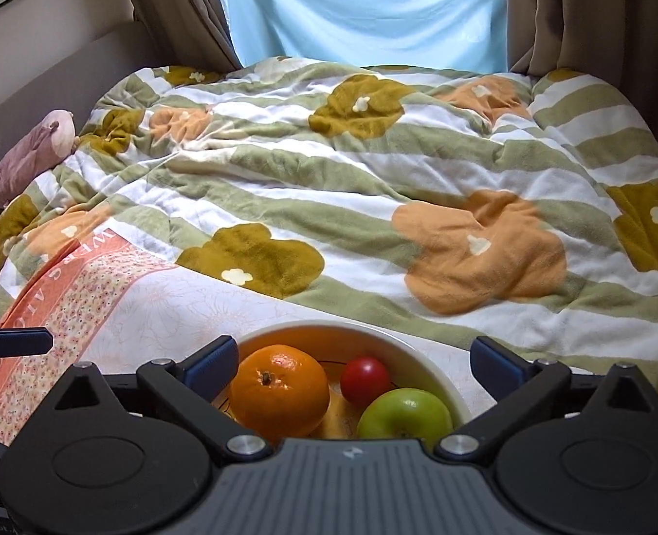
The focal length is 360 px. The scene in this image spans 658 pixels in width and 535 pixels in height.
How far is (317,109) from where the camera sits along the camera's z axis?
857mm

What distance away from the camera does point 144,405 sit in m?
0.08

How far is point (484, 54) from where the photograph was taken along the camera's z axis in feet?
3.36

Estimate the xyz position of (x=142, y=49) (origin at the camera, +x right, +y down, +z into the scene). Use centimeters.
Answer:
(-85.9, -96.2, 125.8)

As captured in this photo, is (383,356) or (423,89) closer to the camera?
(383,356)

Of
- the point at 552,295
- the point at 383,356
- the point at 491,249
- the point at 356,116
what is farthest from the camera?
the point at 356,116

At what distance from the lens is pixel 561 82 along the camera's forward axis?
2.266ft

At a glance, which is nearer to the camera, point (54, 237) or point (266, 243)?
point (266, 243)

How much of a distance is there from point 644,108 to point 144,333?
1313 mm

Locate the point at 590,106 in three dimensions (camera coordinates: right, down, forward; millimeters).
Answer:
(595, -366, 611)

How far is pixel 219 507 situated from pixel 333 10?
4.872 ft

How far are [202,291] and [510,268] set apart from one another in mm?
403

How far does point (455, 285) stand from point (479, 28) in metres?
1.03

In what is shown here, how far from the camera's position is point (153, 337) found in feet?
0.99

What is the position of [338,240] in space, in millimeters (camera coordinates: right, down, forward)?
(15, -43, 576)

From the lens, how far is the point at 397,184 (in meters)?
0.64

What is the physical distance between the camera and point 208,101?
3.537 feet

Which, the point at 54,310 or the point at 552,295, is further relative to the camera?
the point at 552,295

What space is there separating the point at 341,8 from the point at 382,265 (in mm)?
1131

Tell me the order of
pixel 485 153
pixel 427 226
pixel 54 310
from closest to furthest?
pixel 54 310
pixel 427 226
pixel 485 153

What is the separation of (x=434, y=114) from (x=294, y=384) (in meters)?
0.65

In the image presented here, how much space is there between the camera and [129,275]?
36.8cm

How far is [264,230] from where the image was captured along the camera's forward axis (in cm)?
64.3
